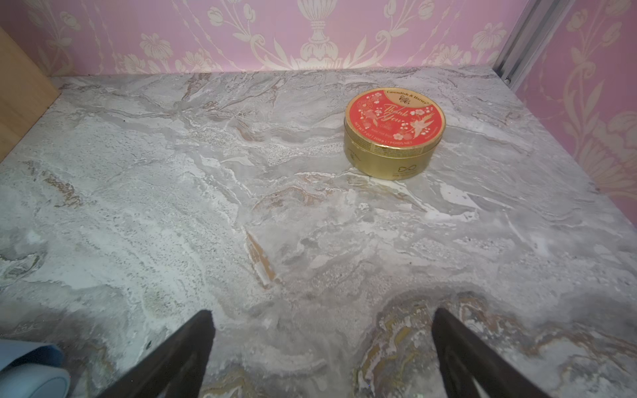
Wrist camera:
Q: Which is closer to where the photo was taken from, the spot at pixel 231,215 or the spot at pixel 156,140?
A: the spot at pixel 231,215
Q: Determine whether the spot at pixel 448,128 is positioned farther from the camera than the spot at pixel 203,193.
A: yes
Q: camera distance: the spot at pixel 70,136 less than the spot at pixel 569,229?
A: no
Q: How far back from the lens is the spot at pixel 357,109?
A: 23.3 centimeters
